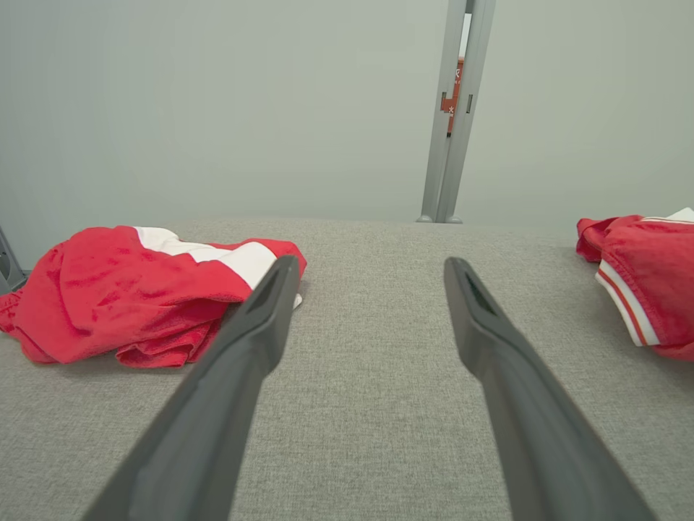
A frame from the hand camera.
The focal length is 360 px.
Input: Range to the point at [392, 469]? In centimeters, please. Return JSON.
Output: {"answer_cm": 20}
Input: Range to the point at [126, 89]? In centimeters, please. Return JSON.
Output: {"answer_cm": 66}
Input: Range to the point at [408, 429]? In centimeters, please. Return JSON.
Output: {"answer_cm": 22}
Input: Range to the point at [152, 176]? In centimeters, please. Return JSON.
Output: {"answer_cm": 75}
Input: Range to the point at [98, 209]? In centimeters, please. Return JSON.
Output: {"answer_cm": 79}
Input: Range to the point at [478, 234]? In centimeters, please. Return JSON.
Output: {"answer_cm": 44}
